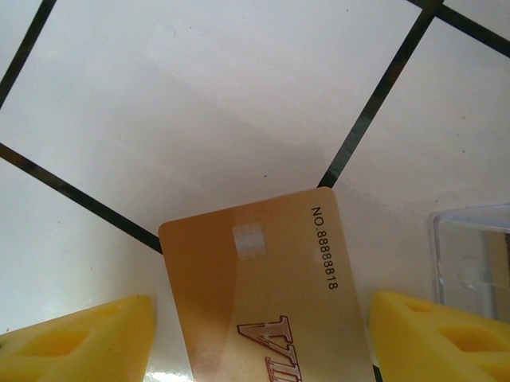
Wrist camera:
Aiming the tool tip at the tan credit card at x=263, y=282 without moving forward requires 0.0 cm to the right and 0.7 cm up.
Judging by eye, the tan credit card at x=263, y=282 is 9.4 cm from the camera.
